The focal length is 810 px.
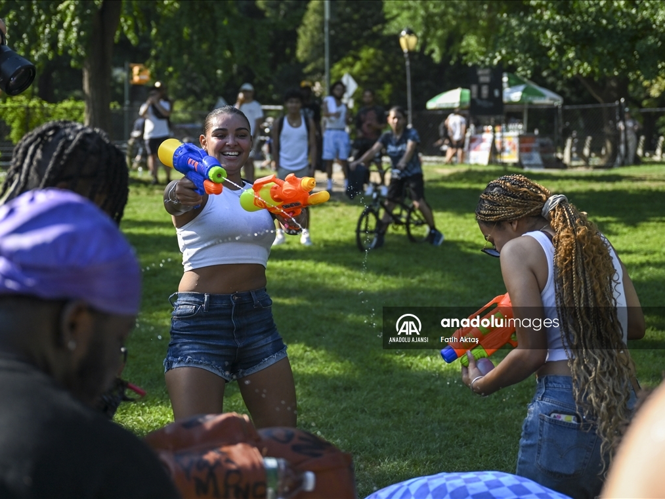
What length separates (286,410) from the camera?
3.59 metres

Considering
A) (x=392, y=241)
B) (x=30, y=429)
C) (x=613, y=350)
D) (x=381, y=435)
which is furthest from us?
(x=392, y=241)

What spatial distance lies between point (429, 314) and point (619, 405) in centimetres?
505

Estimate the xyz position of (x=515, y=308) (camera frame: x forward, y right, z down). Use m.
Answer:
(2.99, 0.68, 0.22)

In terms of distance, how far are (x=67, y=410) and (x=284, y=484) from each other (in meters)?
0.47

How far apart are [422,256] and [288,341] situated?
387 centimetres

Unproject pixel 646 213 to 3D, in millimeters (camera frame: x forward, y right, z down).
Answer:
(14268, 5546, -644)

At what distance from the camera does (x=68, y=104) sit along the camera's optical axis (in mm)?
20810

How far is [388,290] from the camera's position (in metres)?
8.69

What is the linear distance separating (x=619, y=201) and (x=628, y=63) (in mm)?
3193

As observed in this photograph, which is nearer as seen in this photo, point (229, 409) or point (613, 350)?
point (613, 350)

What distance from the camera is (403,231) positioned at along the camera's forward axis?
471 inches

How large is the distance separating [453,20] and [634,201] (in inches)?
519

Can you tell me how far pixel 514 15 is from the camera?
760 inches

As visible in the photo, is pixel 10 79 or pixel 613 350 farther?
pixel 10 79

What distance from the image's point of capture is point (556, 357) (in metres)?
2.99

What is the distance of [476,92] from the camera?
21.1 meters

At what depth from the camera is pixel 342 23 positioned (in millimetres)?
48625

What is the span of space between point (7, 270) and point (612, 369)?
220 centimetres

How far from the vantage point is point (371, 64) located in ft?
145

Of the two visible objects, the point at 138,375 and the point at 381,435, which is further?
the point at 138,375

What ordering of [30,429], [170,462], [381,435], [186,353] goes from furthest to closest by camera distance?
[381,435], [186,353], [170,462], [30,429]

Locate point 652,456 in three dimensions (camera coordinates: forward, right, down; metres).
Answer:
(1.20, 0.47, 0.31)
